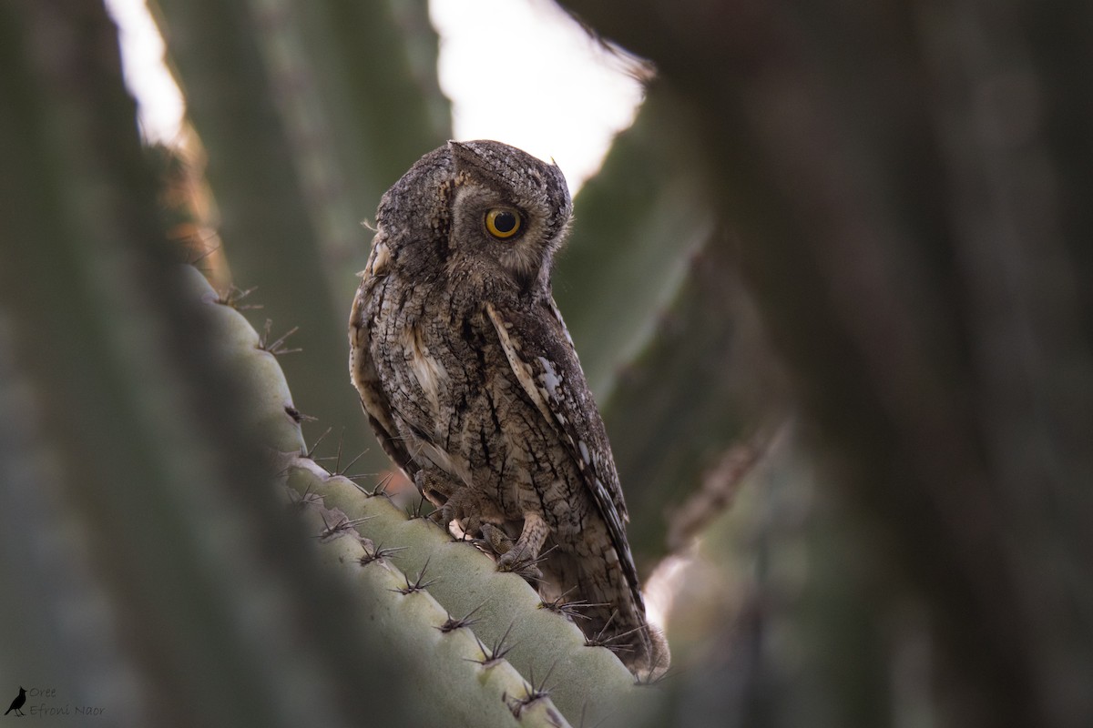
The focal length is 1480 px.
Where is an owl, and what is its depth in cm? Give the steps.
Location: (494, 381)
Endpoints: (420, 163), (638, 673)
Apparent size = sqrt((638 - 420)^2 + (673 - 163)^2) = 555 px
Real size ≈ 18.5 cm
Distance from the camera = focal length * real size / apparent size = 1480 * 18.5 / 555 = 49.3 cm
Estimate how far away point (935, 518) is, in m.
0.244
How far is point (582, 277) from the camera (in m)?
0.589
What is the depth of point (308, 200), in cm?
55.0
